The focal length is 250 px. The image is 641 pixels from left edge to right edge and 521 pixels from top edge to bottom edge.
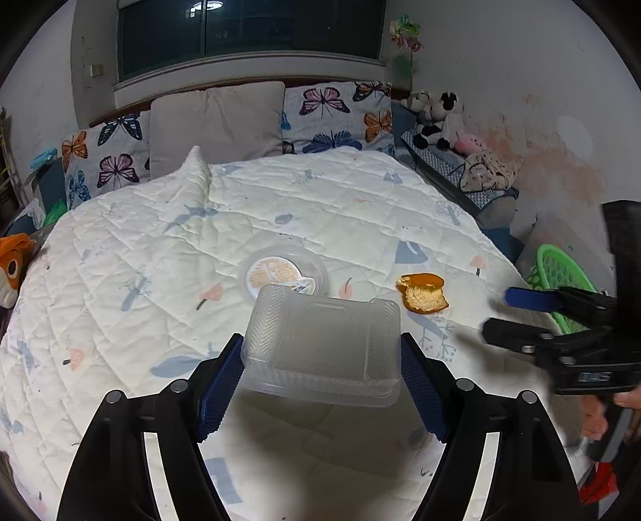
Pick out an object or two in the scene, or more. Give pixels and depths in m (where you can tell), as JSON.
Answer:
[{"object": "clear plastic clamshell box", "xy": [325, 349]}, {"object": "orange label", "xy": [281, 275], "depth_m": 0.202}, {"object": "orange peel", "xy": [423, 297], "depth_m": 0.207}]

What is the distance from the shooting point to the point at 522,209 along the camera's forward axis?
811 mm

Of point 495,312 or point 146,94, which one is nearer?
point 495,312

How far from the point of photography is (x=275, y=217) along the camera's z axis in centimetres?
29.2

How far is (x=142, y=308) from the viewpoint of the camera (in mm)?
191

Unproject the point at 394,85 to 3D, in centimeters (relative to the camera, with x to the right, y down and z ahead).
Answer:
(55.3, -137.2, 136.5)

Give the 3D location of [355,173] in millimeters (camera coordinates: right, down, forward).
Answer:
(62, -170, 396)

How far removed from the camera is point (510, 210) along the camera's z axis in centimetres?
82.5

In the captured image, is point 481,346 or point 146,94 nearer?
point 481,346

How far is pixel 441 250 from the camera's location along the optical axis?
27.4 cm

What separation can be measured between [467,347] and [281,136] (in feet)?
3.270

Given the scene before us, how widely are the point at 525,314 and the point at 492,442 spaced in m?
0.161

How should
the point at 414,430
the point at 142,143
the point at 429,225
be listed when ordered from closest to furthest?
the point at 414,430, the point at 429,225, the point at 142,143

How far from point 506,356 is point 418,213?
22.7 cm

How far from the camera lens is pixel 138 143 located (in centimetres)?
70.6

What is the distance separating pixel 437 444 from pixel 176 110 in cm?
117.6

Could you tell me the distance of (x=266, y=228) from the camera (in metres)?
0.276

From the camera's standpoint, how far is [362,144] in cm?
99.3
